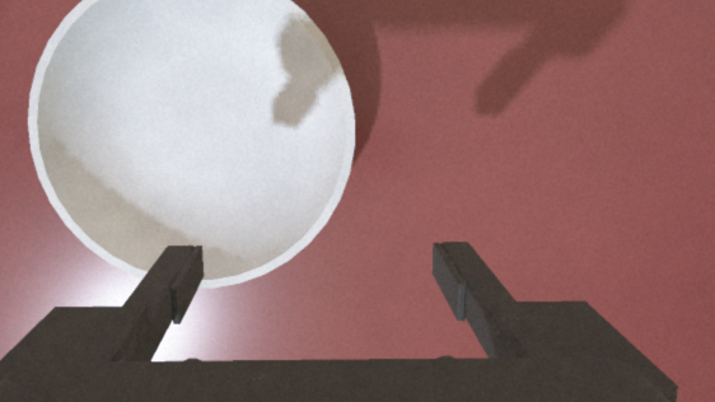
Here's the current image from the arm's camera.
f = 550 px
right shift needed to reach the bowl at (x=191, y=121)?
No
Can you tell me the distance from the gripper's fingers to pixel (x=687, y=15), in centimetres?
16.6 cm
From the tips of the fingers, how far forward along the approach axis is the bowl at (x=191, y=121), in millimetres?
63 mm
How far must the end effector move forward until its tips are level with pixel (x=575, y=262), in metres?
0.065 m
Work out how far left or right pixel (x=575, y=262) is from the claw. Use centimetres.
Right: 10.3 cm
